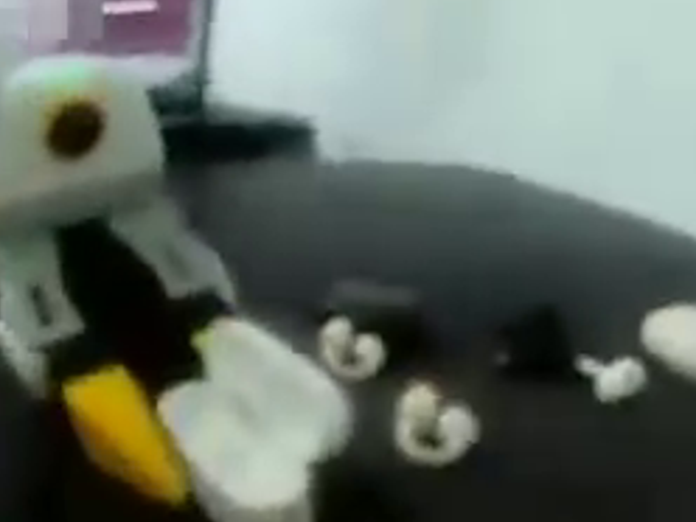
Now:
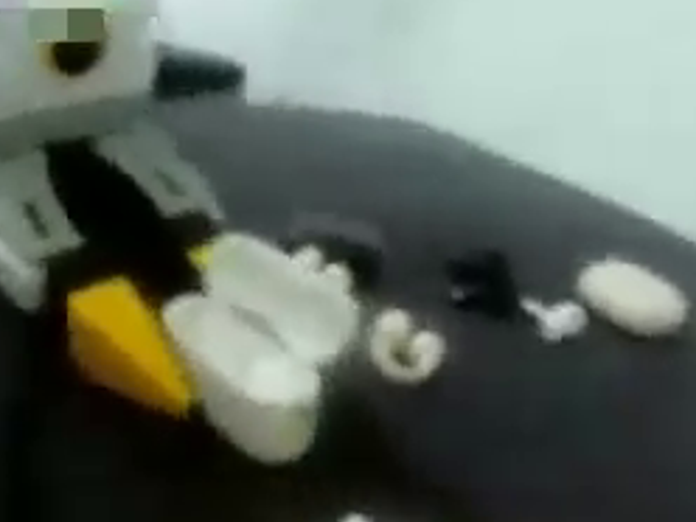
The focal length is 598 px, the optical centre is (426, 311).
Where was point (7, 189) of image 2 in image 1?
[17, 274]
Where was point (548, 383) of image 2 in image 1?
[598, 447]
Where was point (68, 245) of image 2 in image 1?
[70, 332]
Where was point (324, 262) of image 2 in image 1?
[353, 334]
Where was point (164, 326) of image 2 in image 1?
[159, 417]
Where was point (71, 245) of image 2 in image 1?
[73, 332]
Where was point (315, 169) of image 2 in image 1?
[363, 229]
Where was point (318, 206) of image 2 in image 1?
[359, 271]
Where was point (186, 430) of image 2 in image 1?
out of view
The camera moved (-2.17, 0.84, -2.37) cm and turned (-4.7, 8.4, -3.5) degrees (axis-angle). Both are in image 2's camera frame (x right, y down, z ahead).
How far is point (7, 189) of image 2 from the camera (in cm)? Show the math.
In image 1: (17, 274)
Lens distortion: too large to triangulate
Depth ~ 17.2 cm
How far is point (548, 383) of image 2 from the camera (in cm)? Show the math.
In image 1: (598, 447)
Lens distortion: too large to triangulate
Depth ~ 24.2 cm
